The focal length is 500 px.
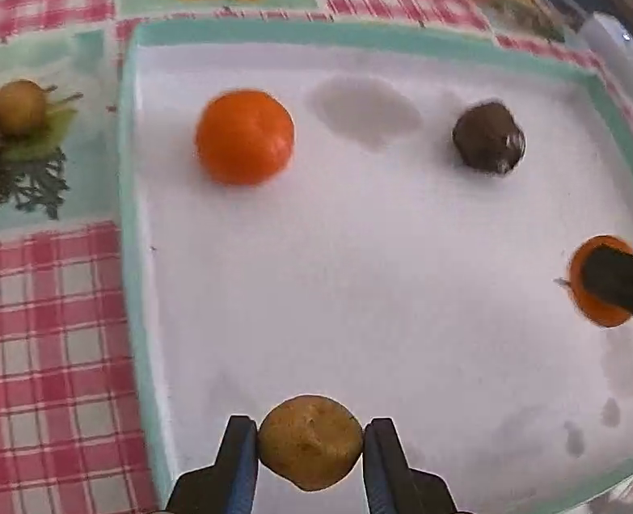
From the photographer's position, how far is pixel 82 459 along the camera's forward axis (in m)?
0.143

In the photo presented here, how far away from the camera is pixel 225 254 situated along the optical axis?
18.8cm

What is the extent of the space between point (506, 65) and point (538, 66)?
2.7 centimetres

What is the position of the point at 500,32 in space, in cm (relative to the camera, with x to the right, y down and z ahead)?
(13.4, -16.6, 31.9)

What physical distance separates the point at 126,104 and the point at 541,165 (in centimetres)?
22.2

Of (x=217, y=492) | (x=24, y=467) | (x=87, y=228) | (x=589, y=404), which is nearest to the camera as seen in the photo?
(x=217, y=492)

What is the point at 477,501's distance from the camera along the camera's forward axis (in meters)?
0.169

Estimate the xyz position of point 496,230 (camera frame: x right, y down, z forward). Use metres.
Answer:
(0.088, -0.014, 0.232)

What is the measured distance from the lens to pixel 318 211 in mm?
209

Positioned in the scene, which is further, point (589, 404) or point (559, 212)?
point (559, 212)

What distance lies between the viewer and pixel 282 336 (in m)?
0.179

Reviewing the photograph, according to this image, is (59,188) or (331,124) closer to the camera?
(59,188)

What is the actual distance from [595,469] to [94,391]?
21.7 cm

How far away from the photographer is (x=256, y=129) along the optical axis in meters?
0.181

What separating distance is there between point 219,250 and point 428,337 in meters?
0.090

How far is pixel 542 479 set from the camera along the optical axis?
18.0cm

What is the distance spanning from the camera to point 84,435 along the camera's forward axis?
14.7 centimetres

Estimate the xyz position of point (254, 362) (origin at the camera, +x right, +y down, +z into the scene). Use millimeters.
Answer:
(-22, 37, 172)

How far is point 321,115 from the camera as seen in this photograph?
23.5 cm

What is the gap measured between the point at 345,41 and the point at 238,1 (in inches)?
2.91

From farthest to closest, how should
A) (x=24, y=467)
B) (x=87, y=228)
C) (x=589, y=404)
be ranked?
1. (x=589, y=404)
2. (x=87, y=228)
3. (x=24, y=467)

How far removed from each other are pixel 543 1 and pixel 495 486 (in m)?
0.442

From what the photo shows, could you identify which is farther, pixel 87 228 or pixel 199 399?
pixel 87 228
